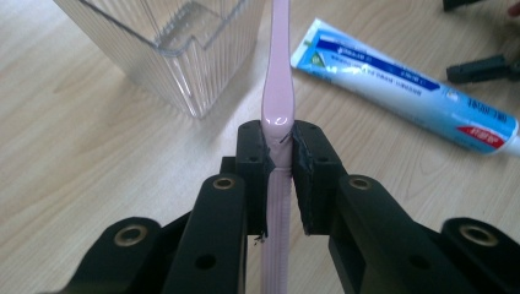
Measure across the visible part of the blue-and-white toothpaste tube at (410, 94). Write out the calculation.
Real span: about 3.7 cm
Endpoints: (401, 114), (421, 74)
Span in pixels = sqrt((421 - 401)^2 + (114 - 74)^2) = 45 px
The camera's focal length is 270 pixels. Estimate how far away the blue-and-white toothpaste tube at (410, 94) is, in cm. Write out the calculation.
Distance = focal length * real span / span in pixels = 270 * 3.7 / 45 = 22.2 cm
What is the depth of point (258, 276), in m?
0.202
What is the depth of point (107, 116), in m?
0.221
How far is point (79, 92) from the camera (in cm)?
22.4
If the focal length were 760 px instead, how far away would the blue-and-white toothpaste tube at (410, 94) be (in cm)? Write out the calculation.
Distance = focal length * real span / span in pixels = 760 * 3.7 / 45 = 62.5 cm
